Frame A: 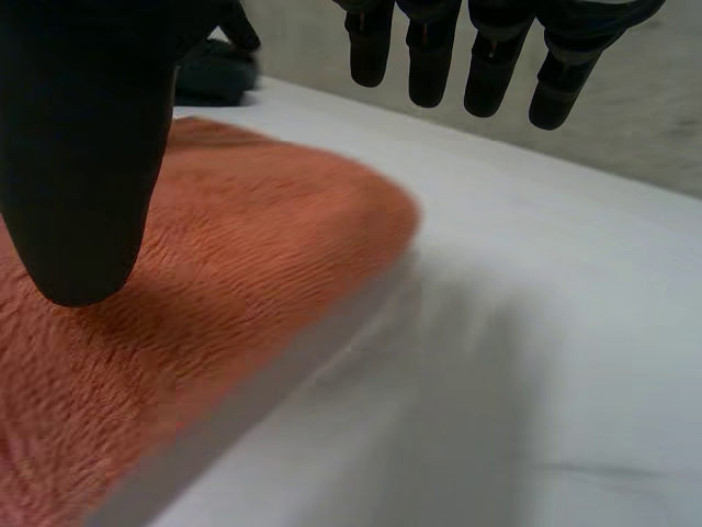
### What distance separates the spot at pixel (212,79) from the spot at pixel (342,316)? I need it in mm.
I'd say 436 millimeters.

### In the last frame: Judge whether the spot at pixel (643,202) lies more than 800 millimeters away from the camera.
No

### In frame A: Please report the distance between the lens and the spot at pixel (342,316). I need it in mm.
206 millimeters or so.

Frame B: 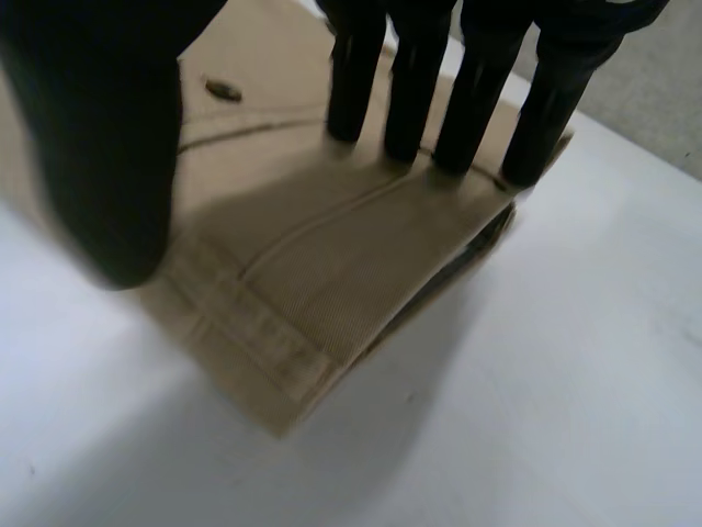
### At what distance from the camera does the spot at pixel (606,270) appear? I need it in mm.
Somewhere near 267 millimeters.

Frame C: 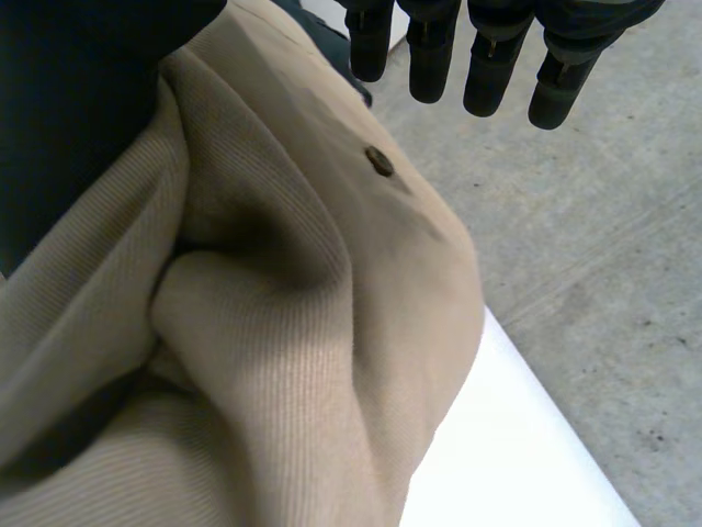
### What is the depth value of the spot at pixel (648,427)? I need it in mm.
The camera is 513 millimeters from the spot at pixel (648,427).

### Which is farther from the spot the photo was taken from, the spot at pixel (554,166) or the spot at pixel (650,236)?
The spot at pixel (554,166) lies farther out.

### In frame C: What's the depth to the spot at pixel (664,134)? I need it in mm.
I'd estimate 575 millimeters.

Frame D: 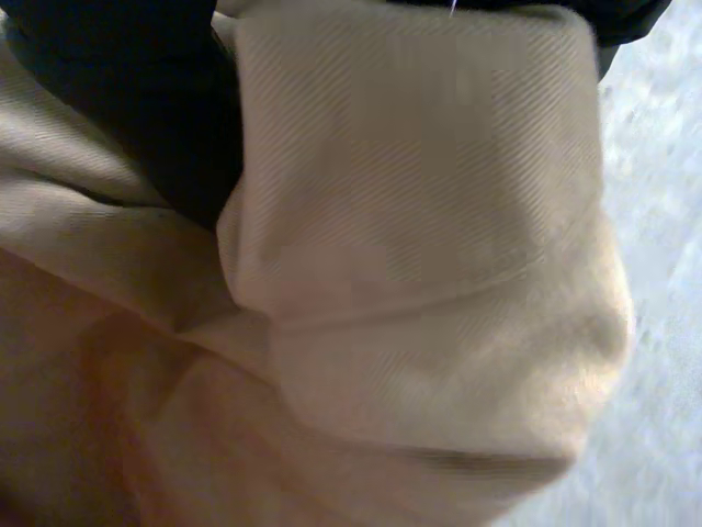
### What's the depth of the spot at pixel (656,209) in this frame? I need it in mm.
The depth is 611 millimeters.

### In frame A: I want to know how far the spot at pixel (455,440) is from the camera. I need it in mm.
That's 153 millimeters.

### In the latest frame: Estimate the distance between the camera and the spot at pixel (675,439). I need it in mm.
533 millimeters or so.

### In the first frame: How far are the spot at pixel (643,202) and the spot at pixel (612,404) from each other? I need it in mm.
It's about 373 millimeters.

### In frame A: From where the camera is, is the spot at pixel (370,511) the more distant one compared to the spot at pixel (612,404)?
No

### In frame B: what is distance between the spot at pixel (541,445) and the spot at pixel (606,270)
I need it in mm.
They're about 154 millimeters apart.

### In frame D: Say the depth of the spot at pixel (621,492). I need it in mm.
It's roughly 508 millimeters from the lens.

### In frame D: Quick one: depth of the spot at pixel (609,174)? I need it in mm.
That's 609 millimeters.

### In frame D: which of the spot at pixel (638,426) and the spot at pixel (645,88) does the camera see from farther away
The farther one is the spot at pixel (645,88).

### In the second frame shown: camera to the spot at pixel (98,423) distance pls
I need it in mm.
Roughly 114 millimeters.

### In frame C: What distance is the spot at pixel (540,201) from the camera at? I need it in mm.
It's 646 millimeters away.

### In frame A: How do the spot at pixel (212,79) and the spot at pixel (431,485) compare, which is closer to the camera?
The spot at pixel (431,485) is in front.

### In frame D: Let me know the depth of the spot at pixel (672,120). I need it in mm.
The camera is 655 millimeters from the spot at pixel (672,120).

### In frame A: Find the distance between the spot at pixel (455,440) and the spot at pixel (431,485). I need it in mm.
Somewhere around 22 millimeters.

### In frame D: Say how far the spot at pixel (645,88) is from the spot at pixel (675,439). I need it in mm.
approx 510 millimeters

